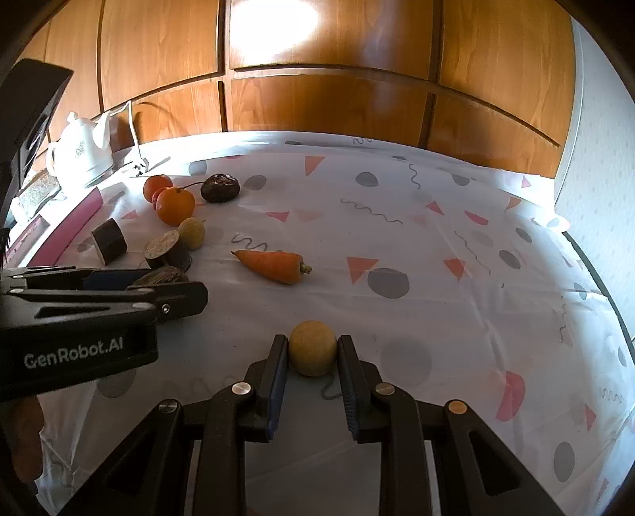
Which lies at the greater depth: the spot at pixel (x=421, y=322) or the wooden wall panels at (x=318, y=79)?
The wooden wall panels at (x=318, y=79).
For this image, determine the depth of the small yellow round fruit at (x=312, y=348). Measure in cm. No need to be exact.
11 cm.
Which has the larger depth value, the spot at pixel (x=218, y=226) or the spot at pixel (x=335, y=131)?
The spot at pixel (x=335, y=131).
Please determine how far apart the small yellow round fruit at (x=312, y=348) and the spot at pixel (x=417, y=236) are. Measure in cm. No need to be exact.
16 cm.
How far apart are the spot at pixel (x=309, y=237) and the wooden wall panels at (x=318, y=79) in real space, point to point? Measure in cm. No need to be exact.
33 cm.
